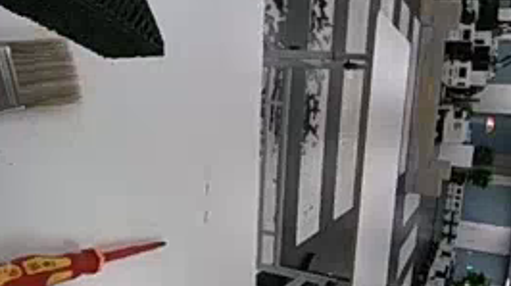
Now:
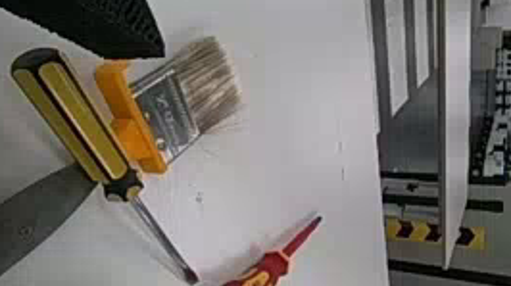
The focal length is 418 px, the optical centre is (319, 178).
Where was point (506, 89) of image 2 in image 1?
[453, 220]
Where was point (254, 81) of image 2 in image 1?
[110, 94]
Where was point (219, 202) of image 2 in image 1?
[38, 181]
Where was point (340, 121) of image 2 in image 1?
[212, 166]
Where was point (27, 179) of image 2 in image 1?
out of view
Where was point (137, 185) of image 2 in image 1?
out of view
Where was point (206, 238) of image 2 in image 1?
[10, 208]
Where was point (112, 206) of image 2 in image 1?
out of view
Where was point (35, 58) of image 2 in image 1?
out of view
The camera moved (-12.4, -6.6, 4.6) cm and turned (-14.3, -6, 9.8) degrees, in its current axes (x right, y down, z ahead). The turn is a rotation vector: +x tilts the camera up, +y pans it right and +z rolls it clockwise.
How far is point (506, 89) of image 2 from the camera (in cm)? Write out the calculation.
Match in image 1: (453, 220)
Lens distortion: small
Corrected for the turn = (453, 220) rotated by (14.3, 6, -9.8) degrees = (502, 86)
Disparity in x = 502 - 506 = -4 px, too small to triangulate
Depth by eye: about 1211.1 cm
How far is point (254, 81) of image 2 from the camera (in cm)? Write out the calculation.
Match in image 1: (110, 94)
Lens distortion: small
Corrected for the turn = (110, 94) rotated by (14.3, 6, -9.8) degrees = (129, 21)
Disparity in x = 129 - 254 = -125 px
Pixels from centre = 129 - 319 = -190 px
Depth = (focal length * move right - pixels from centre * move ahead) / disparity = (418 * (-12.4) - (-190) * 4.6) / (-125) = (-5183.2 - (-874)) / (-125) = -4309.2 / (-125) = 34.5 cm
